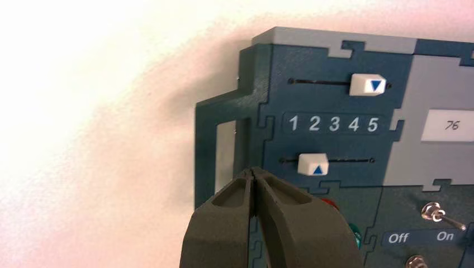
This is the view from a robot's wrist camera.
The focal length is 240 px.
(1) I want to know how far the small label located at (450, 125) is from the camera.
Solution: about 18.5 centimeters
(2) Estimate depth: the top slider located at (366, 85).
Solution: about 14.8 centimeters
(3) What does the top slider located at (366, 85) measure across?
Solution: about 1.4 centimeters
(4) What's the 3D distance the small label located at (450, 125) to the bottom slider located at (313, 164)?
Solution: about 12.0 centimeters
